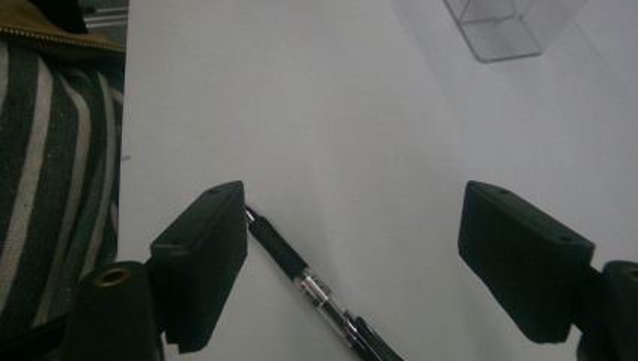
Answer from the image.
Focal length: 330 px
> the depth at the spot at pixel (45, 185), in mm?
201 mm.
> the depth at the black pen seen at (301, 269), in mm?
172 mm.
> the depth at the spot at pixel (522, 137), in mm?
225 mm.
